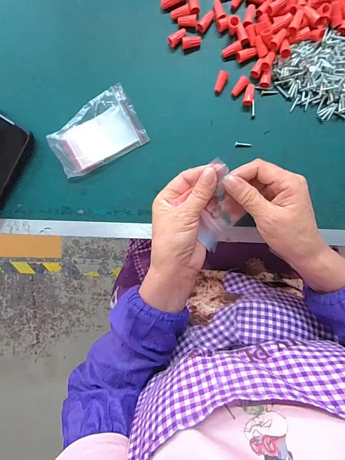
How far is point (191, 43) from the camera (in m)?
0.323
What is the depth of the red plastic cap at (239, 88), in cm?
33.8
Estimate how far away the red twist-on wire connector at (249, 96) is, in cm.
33.8
